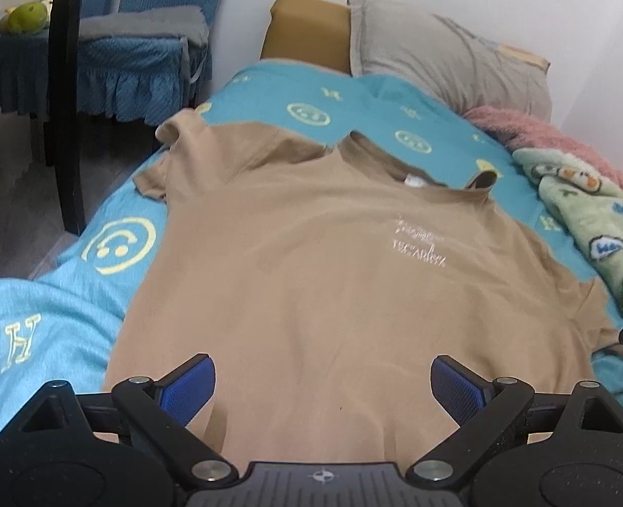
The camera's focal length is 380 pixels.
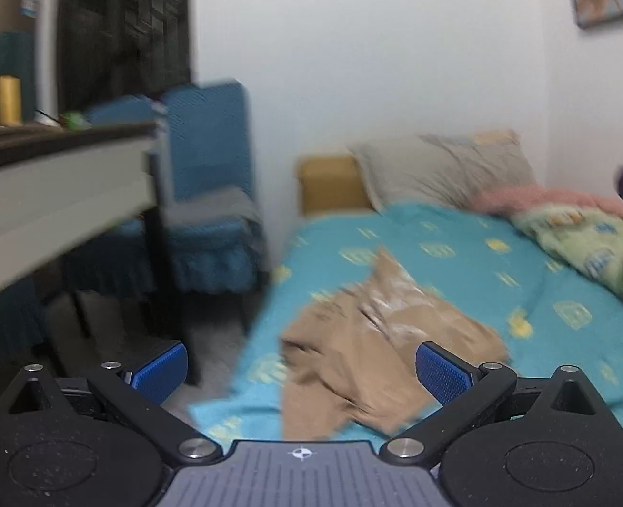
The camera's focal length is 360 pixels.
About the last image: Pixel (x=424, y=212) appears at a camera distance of 104.6 cm.
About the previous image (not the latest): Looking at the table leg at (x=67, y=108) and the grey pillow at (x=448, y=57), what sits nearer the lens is the table leg.
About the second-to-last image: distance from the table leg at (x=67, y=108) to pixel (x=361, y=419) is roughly 74.9 cm
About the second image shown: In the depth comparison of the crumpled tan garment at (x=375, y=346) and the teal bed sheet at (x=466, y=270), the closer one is the crumpled tan garment.
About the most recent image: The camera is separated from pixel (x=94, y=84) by 134.9 cm.
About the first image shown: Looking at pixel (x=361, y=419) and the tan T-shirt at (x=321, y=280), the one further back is the tan T-shirt at (x=321, y=280).
